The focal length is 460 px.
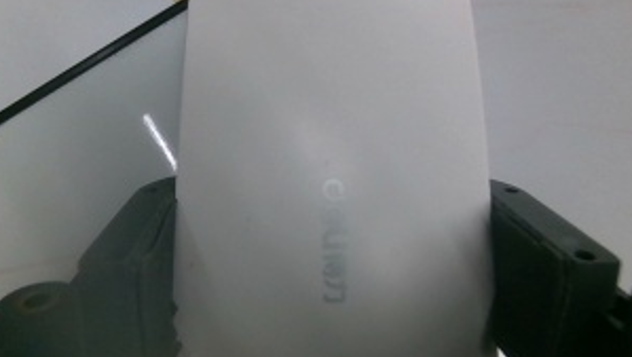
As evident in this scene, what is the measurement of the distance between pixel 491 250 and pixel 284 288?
0.129ft

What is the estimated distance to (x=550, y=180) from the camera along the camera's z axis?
0.411 feet

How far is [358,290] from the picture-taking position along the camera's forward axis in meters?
0.084

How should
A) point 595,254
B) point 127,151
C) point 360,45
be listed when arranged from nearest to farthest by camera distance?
point 595,254 → point 360,45 → point 127,151

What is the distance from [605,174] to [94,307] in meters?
0.126

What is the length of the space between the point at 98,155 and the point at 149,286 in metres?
0.062

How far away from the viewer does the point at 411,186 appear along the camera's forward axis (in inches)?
3.45

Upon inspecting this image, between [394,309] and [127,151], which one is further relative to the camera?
[127,151]

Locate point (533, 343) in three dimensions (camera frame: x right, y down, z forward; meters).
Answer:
(0.035, 0.027, 0.076)

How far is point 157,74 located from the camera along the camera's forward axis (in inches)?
4.77

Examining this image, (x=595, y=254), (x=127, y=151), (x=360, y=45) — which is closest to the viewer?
(x=595, y=254)

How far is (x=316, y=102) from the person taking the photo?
0.089 meters

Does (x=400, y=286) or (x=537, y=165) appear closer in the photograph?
(x=400, y=286)

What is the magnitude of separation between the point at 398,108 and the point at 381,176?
0.046 ft

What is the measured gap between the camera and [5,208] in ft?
0.379

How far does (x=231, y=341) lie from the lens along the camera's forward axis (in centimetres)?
8.3

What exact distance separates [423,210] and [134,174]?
7.4cm

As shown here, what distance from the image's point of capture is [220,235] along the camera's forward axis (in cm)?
8.5

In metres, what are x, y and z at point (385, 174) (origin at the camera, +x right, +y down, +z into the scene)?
(0.013, -0.001, 0.087)

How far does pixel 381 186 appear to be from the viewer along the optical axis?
0.087 meters

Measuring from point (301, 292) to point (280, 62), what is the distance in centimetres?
4.4

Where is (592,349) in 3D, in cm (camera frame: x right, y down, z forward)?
(4.2, 2.6, 7.3)

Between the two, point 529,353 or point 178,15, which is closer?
point 529,353
